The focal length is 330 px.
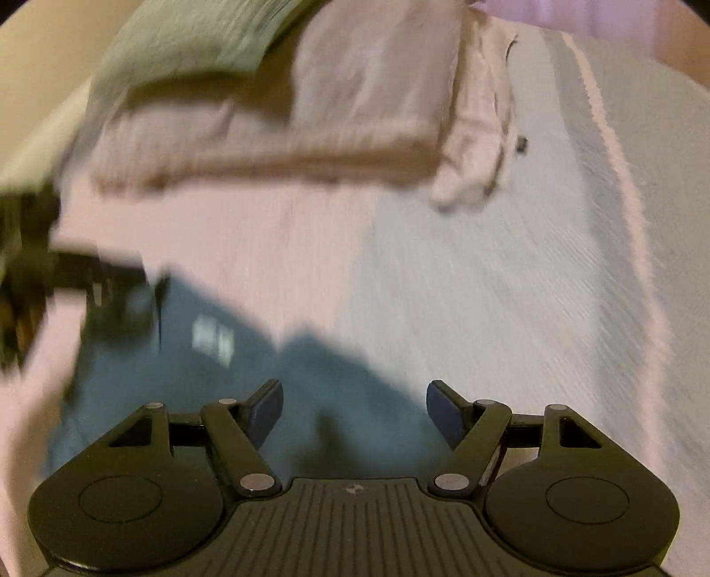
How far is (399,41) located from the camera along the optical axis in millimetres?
226

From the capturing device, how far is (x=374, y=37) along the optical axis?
0.760 feet

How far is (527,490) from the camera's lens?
4.7 cm

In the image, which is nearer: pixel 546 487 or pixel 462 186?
pixel 546 487

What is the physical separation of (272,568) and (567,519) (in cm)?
4.9

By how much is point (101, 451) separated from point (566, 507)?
0.314 ft

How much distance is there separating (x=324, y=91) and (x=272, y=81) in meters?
0.067

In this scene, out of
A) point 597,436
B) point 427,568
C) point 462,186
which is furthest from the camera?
point 462,186

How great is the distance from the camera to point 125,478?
4.8cm

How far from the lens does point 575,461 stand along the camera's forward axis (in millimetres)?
52

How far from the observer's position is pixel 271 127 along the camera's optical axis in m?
0.318

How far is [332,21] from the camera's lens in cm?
23.6

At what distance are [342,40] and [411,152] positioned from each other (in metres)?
0.130

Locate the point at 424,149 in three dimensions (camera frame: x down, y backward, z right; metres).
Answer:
(-0.130, -0.269, 0.073)

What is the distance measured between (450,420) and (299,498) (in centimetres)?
6.5

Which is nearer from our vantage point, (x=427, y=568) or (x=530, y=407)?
(x=427, y=568)

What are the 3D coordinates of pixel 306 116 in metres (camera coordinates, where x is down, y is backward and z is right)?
(-0.179, -0.295, -0.036)

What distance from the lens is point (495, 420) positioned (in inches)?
3.08

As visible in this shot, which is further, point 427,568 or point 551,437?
point 551,437

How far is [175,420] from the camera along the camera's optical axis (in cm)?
7.7

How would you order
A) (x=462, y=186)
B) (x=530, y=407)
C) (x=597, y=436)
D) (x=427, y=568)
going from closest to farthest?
(x=427, y=568), (x=597, y=436), (x=530, y=407), (x=462, y=186)

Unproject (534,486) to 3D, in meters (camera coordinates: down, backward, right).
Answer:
(0.037, -0.048, 0.037)
